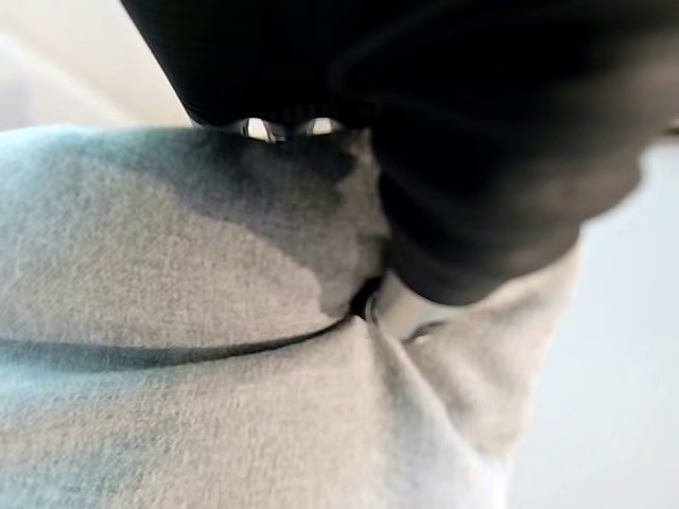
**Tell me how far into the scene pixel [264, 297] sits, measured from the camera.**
0.072 meters

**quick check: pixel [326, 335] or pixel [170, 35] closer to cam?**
pixel [170, 35]

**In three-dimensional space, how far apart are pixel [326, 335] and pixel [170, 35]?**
0.068 meters

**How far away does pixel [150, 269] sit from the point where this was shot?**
0.068 meters

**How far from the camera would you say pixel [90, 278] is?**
0.071 meters

